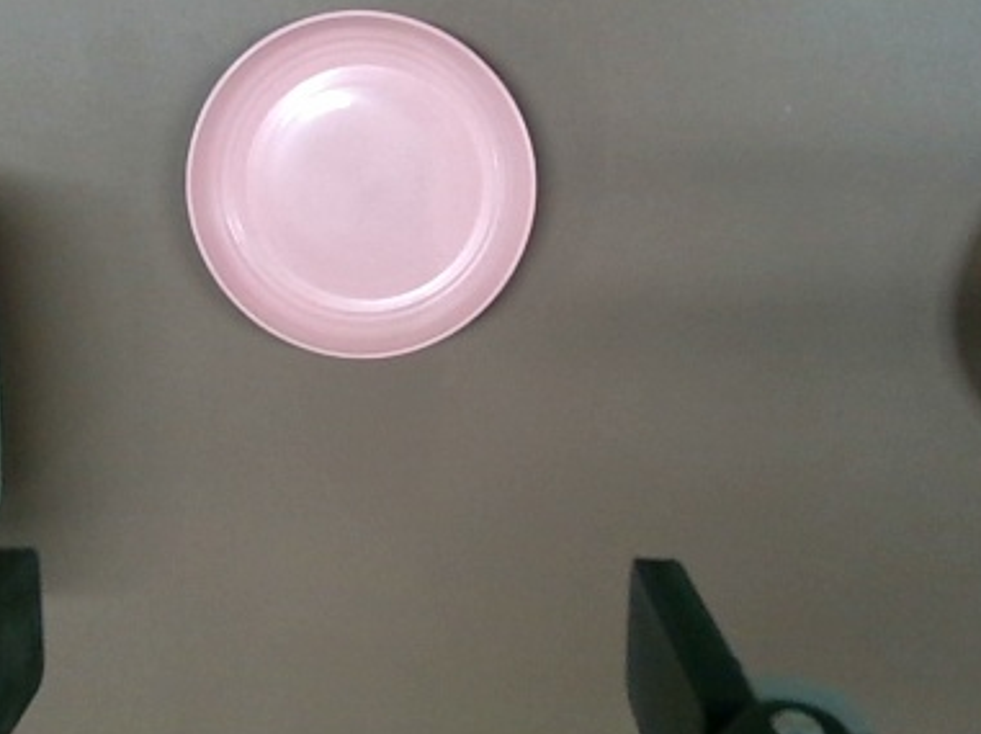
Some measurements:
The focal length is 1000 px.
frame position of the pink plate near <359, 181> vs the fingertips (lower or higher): higher
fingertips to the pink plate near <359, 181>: 43.3 cm
